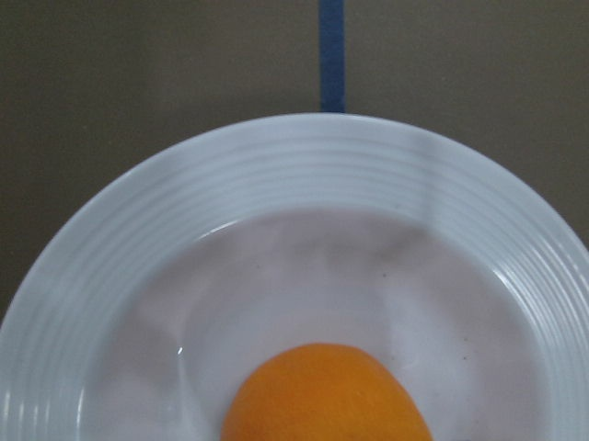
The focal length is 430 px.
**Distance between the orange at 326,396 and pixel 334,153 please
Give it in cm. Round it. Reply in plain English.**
Estimated: 8 cm.

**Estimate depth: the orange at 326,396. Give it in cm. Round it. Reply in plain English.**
Looks like 13 cm.

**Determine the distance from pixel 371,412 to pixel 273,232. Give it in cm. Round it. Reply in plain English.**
Around 6 cm, point to point.

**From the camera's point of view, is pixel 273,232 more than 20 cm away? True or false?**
False.

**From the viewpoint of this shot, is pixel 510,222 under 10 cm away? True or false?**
False.

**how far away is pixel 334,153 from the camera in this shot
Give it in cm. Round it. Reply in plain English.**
Somewhere near 14 cm.

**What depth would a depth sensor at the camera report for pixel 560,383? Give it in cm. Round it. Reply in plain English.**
Depth: 15 cm.

